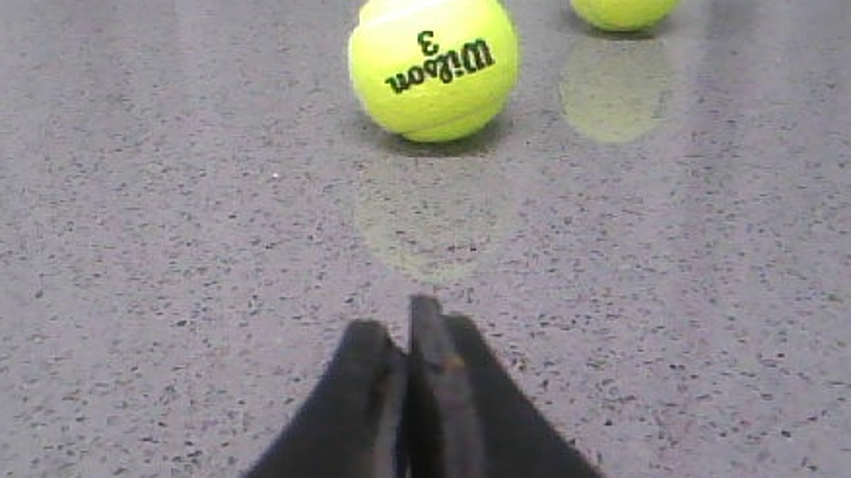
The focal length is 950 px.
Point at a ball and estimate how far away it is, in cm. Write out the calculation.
Position in the image: (434, 43)
Endpoints: (348, 55), (517, 55)
Size in the image = 517 - 348 = 169 px
Real size ~ 6.6 cm
Distance from the camera = focal length * real size / size in the image = 950 * 6.6 / 169 = 37.1 cm
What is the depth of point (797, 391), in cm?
24.2
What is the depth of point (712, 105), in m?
0.42
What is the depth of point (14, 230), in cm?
32.9
